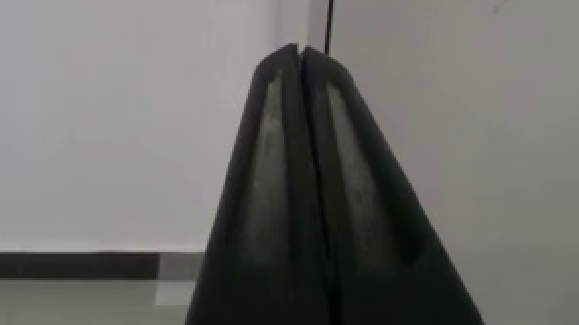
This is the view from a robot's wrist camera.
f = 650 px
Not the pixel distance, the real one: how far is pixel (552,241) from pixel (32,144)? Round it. 51 centimetres
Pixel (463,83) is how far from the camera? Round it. 30 centimetres
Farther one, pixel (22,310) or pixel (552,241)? Pixel (22,310)
